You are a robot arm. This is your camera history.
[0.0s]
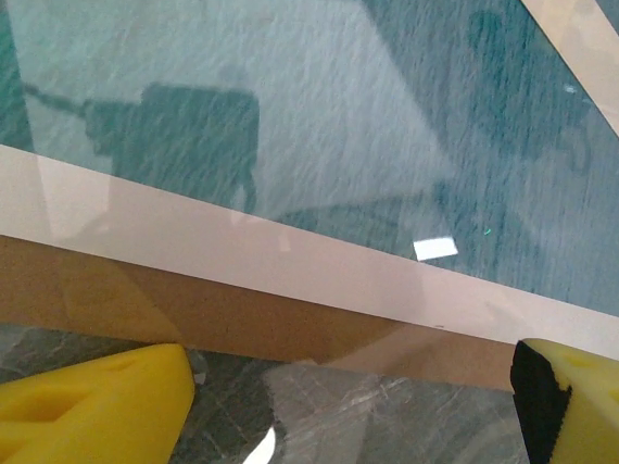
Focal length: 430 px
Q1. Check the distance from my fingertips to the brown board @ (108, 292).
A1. 52 millimeters

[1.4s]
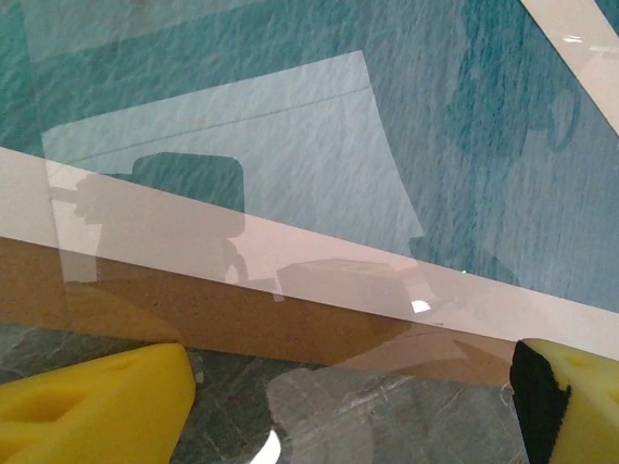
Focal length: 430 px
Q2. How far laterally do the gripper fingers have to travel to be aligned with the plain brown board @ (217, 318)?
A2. 29 millimeters to the left

